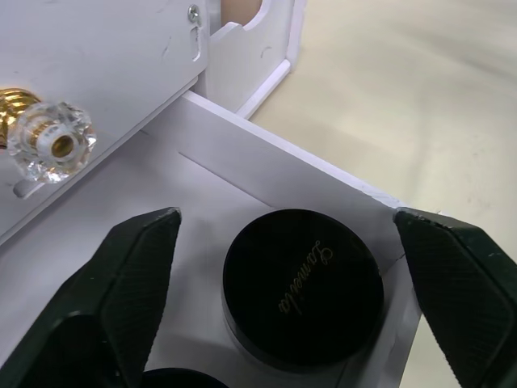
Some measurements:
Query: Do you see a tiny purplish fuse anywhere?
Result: no
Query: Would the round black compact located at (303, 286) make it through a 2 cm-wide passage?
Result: no
